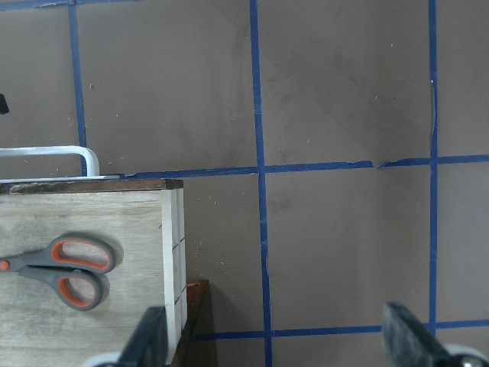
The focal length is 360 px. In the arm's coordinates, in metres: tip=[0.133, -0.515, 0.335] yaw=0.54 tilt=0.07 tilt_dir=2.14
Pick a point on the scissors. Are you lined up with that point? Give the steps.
Scissors: pixel (63, 265)
Going straight down, the gripper lands at: (257, 217)
Gap right in the image ~ -0.207 m
Gap up in the image ~ -0.029 m
Image right, in the arm's axes = (cos(yaw), sin(yaw)) = (cos(0.54), sin(0.54)) = (0.858, 0.514)
Image up, in the arm's axes = (-sin(yaw), cos(yaw)) = (-0.514, 0.858)
Move = gap right * image right + gap up * image up = -0.207 * (0.858, 0.514) + (-0.029) * (-0.514, 0.858) = (-0.163, -0.131) m
New position = tip + move = (0.133, -0.515) + (-0.163, -0.131) = (-0.030, -0.646) m
Distance to move = sqrt((-0.163)**2 + (-0.131)**2) = 0.209 m
Lined up (within 0.02 m)? 0.209 >= 0.02, so no
